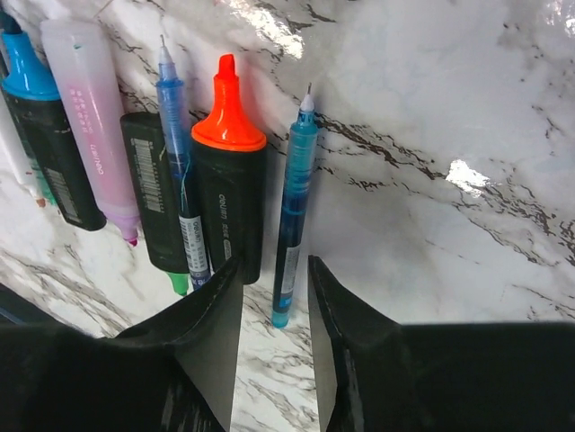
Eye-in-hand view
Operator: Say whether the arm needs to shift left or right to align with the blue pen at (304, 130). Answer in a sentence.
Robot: To reach the blue pen at (304, 130), the hand has to go right.
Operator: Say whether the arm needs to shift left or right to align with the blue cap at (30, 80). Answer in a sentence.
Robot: To reach the blue cap at (30, 80), the hand has to go left.
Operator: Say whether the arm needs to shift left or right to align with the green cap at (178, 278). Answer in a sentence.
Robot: To reach the green cap at (178, 278), the hand has to go left.
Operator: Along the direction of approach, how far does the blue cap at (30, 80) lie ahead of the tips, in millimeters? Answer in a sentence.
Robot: To be level with the blue cap at (30, 80), the gripper must still advance 45 mm.
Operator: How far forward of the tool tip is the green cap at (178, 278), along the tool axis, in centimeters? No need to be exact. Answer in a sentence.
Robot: In the gripper's forward direction, the gap from the tips to the green cap at (178, 278) measures 1 cm.
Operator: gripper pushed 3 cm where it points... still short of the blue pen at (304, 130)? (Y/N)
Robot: N.
